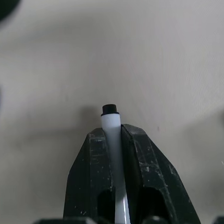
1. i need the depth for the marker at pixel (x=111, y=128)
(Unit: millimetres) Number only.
97
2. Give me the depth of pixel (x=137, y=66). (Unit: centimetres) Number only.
14.0
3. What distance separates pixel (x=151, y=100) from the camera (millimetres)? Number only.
134
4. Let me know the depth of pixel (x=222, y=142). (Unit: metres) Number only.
0.128
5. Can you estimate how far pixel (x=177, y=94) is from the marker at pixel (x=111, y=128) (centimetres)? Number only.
5.9
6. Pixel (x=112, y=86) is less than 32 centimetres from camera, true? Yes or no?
Yes
